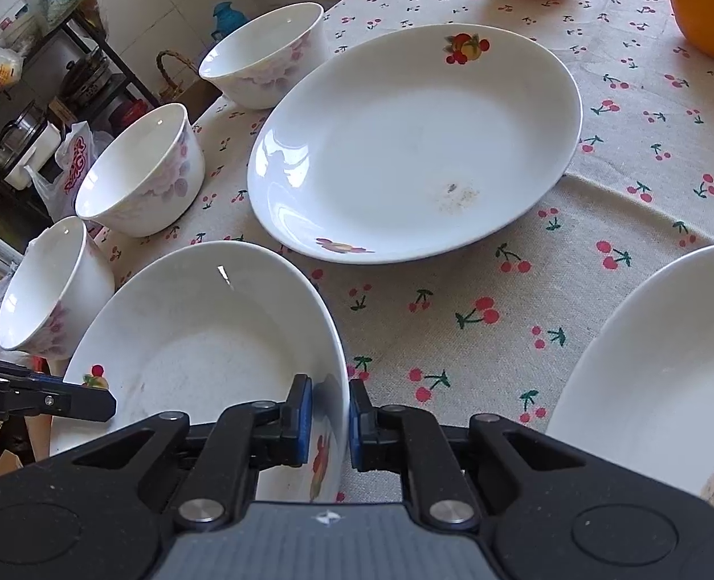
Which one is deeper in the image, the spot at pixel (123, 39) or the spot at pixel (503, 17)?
the spot at pixel (123, 39)
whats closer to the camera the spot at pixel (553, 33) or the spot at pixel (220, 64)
the spot at pixel (553, 33)
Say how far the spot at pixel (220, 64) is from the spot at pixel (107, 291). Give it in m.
0.208 meters
